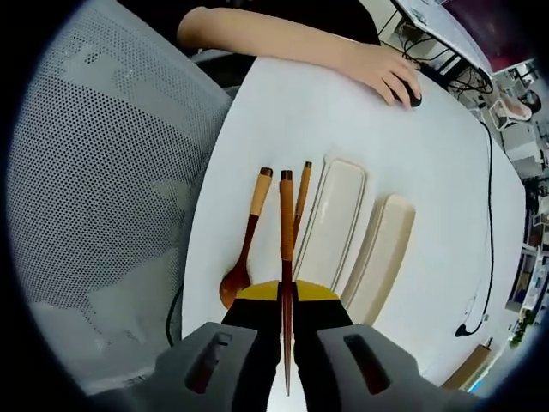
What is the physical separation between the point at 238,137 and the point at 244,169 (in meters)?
0.04

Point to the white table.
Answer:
[446, 154]

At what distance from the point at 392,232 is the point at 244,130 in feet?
0.74

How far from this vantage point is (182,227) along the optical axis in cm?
22.2

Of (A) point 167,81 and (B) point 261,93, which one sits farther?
(B) point 261,93

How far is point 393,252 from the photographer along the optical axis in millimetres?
194

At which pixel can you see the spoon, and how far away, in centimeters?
[245,253], 19.9 centimeters

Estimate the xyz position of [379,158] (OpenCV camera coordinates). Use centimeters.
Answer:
(12.7, -5.7, 21.1)

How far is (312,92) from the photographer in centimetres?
21.7

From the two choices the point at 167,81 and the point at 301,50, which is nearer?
the point at 167,81

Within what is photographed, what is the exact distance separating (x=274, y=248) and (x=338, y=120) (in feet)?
0.59

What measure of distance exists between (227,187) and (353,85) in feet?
0.77

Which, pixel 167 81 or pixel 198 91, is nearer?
pixel 167 81

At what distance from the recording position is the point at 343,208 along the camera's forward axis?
20.6 cm

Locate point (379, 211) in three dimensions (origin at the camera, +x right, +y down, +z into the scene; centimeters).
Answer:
(12.0, 1.3, 20.4)

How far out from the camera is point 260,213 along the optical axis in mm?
204

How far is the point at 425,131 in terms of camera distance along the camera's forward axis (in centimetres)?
21.5

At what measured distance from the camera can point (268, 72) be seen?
0.22 m

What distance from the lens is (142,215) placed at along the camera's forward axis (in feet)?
0.54

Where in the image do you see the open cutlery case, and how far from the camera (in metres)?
(333,225), 0.205 metres
